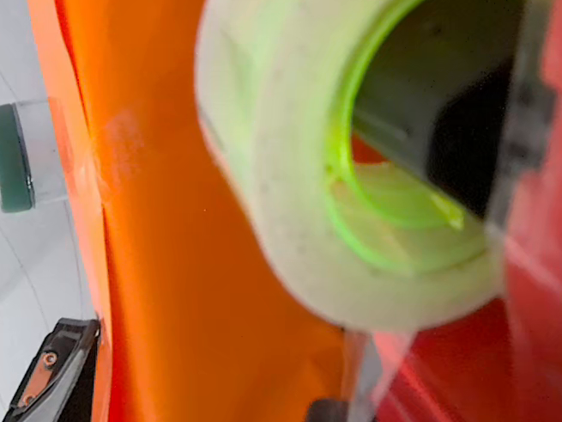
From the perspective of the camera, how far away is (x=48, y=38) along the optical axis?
21.8cm

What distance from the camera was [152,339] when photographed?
0.21 metres

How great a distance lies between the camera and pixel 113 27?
0.637ft

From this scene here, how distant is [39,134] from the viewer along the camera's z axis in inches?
19.03

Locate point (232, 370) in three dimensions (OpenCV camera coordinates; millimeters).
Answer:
(-16, 50, 217)

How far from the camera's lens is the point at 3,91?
2.520 feet

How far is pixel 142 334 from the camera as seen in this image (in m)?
0.21

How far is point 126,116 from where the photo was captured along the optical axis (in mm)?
198

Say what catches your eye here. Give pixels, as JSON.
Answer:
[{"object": "clear tape roll", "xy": [292, 69]}]

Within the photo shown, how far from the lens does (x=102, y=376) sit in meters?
0.22

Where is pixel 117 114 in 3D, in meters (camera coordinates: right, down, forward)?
(-0.054, -0.032, 0.197)
